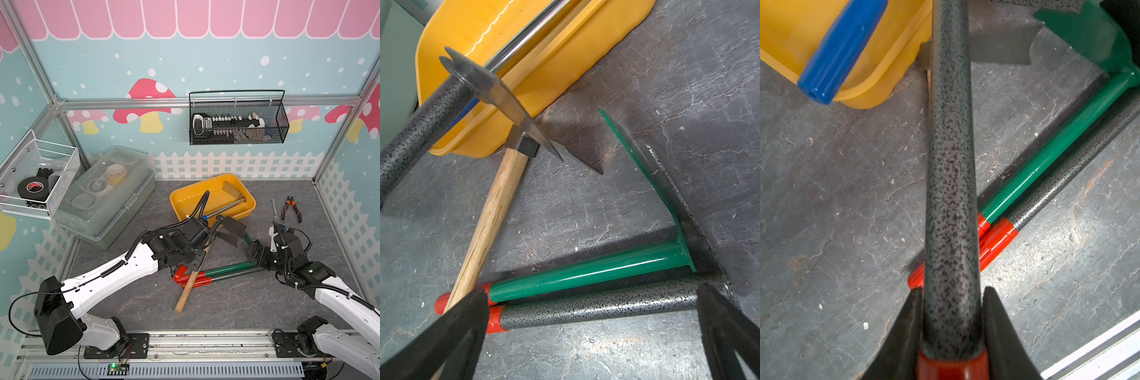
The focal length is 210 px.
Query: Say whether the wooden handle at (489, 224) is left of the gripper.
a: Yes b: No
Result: a
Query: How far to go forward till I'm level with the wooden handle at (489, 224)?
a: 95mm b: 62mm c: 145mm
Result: c
